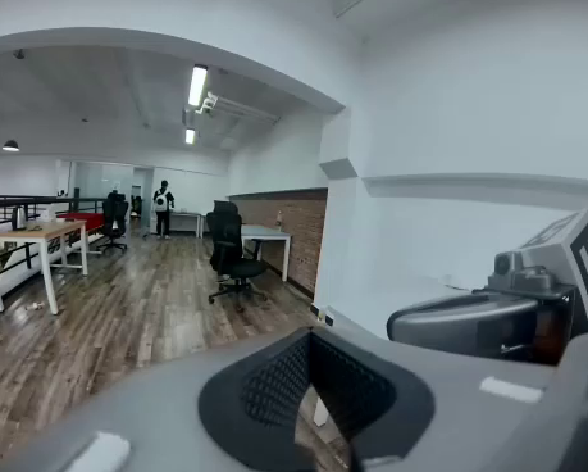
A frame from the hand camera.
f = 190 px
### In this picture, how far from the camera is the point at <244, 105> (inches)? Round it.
The point at <244, 105> sits about 119 in away.

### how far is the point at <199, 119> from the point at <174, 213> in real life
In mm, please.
I'd say 2644 mm.

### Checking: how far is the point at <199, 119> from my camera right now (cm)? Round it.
Maybe 400 cm.

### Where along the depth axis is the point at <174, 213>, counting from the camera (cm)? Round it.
Depth: 514 cm.

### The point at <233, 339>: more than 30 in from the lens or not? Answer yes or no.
Yes

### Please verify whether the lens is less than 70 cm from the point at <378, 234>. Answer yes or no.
No

